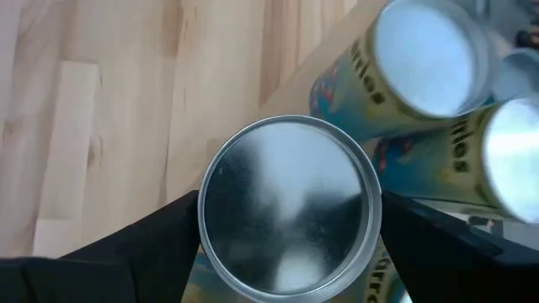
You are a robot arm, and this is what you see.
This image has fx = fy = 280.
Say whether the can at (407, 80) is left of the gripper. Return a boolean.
False
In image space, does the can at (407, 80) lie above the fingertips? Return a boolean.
True.
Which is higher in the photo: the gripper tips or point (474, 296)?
In the photo, the gripper tips appear higher than point (474, 296).
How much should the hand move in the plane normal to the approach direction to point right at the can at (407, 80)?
The alignment correction needed for the can at (407, 80) in the gripper frame is 5.5 centimetres to the right and 4.3 centimetres up.
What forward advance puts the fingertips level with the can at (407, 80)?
The gripper's remaining advance to be level with the can at (407, 80) is 3.8 centimetres.
